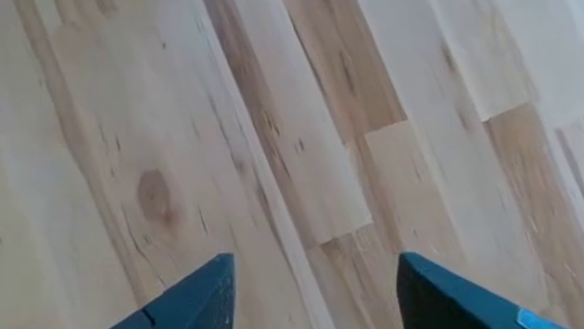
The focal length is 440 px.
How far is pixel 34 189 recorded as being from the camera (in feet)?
0.76

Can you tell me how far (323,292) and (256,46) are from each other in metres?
0.15

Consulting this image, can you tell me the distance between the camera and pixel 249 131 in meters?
0.26

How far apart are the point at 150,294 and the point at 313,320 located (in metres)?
0.09

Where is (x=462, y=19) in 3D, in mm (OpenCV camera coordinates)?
(108, -92, 290)

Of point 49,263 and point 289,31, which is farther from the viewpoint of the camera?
point 289,31

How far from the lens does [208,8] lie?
26.5cm

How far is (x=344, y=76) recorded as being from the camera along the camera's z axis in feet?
0.89

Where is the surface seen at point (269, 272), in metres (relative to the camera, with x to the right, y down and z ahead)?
(-0.013, 0.060, 0.243)

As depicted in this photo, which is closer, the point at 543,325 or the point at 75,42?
the point at 543,325

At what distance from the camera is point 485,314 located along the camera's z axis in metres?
0.07

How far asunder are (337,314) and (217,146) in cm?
11.6

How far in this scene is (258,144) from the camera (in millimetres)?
255

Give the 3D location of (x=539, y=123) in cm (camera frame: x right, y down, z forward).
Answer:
(15.7, -2.6, 28.6)

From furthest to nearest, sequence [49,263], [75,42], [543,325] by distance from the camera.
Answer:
1. [75,42]
2. [49,263]
3. [543,325]

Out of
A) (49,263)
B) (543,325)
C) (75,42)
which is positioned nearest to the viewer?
(543,325)

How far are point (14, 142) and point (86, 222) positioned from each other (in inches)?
2.29

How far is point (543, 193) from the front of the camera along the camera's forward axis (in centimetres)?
27.8

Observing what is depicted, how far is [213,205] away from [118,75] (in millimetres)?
91

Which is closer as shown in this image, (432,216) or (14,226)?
(14,226)

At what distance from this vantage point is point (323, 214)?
253 mm

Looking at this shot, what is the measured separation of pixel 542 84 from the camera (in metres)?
0.29

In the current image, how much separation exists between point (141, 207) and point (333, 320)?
0.12 metres
